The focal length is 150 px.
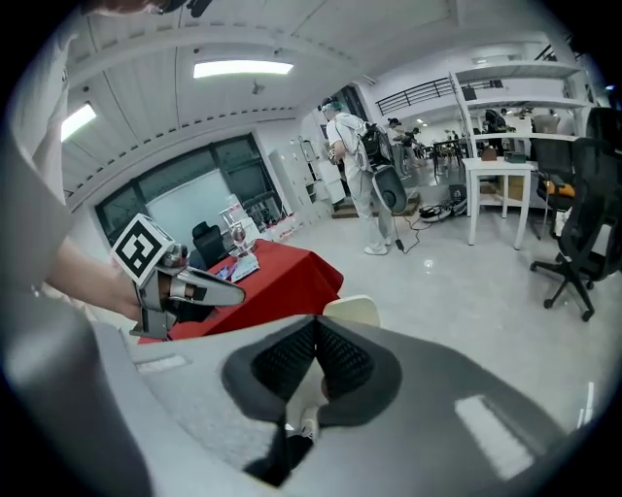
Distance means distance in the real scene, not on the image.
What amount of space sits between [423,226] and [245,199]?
10.723ft

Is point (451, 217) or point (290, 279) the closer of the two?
point (290, 279)

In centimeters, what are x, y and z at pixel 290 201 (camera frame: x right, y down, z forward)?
(-54.9, -94.0, 310.7)

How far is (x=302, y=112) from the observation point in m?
2.845

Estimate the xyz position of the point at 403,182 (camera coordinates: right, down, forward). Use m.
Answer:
(1.991, -1.415, 2.897)

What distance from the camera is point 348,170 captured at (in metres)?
1.292

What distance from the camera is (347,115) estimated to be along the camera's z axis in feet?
3.603

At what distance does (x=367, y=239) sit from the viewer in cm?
164.7

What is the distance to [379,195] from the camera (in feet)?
3.978

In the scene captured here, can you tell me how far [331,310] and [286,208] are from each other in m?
3.133

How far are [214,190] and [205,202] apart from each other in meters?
0.291

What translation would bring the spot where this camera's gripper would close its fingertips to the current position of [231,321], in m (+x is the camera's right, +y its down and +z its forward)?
(-0.208, 0.146, 0.218)

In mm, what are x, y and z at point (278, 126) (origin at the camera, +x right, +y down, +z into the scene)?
(-842, -2689, 2782)

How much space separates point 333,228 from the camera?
2761mm

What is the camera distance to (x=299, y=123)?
3.091 metres

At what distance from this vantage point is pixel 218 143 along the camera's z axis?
2383 millimetres

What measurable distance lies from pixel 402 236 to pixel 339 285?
1574mm

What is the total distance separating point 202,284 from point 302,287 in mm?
306

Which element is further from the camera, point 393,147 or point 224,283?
point 393,147

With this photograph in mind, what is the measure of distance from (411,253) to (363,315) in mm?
1235

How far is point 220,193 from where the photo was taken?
2.588m

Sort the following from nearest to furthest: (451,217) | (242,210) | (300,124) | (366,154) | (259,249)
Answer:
(259,249) → (366,154) → (451,217) → (242,210) → (300,124)

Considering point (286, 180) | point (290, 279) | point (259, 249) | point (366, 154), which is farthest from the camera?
point (286, 180)

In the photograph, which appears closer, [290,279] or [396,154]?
[290,279]

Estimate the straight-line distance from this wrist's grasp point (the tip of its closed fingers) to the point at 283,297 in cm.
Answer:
32.9

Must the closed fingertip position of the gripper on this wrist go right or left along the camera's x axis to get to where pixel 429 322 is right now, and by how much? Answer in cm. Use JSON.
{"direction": "right", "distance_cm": 74.1}

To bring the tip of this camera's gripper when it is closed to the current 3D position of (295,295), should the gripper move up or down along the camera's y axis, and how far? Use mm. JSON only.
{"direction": "down", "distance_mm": 101}
